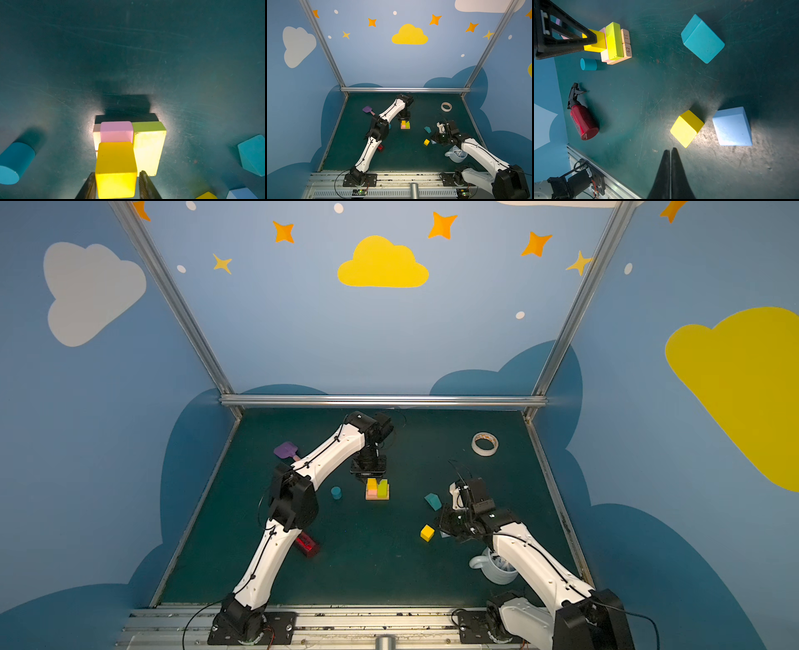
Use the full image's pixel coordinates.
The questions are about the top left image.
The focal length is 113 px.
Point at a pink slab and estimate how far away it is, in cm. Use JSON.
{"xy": [116, 131], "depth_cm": 10.2}
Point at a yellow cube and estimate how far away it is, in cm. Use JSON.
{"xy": [116, 168], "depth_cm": 8.4}
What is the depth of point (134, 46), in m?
0.096
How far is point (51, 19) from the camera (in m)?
0.086
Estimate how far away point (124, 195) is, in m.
0.089
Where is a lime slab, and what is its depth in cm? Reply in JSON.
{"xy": [148, 148], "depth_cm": 11.4}
